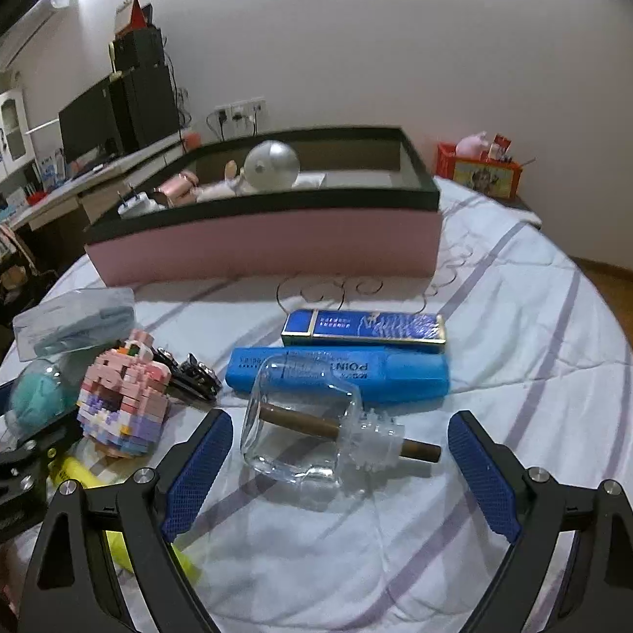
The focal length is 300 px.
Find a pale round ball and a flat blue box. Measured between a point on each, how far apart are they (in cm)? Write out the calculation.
Pale round ball: at (271, 166), depth ≈ 18.8 cm
Flat blue box: at (363, 329), depth ≈ 14.1 cm
Offset across the image ≈ 13.2 cm
Depth offset = 18.8 - 14.1 = 4.7 cm
Straight-line distance = √(offset across the image² + depth offset²) = √(13.2² + 4.7²) = 14.0 cm
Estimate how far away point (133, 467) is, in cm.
10.8
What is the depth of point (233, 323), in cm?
16.7
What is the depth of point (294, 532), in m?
0.093
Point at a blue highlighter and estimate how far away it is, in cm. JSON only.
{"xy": [393, 378], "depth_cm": 12.1}
